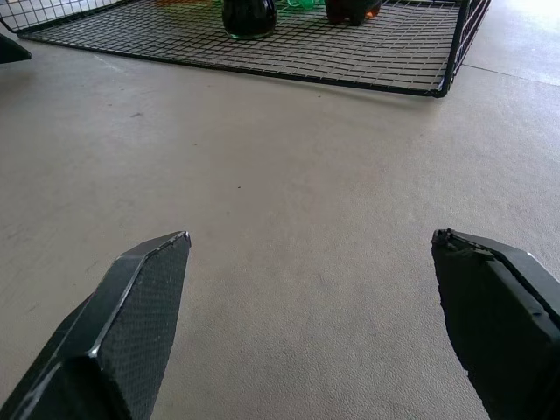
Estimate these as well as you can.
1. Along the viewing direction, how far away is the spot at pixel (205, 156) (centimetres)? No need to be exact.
It's 20 centimetres away.
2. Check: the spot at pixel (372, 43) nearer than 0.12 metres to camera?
No
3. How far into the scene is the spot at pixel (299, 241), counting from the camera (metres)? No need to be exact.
Roughly 0.14 metres from the viewpoint.
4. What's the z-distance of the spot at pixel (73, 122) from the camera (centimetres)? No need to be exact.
Looks like 24 centimetres.
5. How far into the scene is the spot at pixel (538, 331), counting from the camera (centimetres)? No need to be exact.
Approximately 6 centimetres.
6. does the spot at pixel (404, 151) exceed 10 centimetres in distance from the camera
Yes
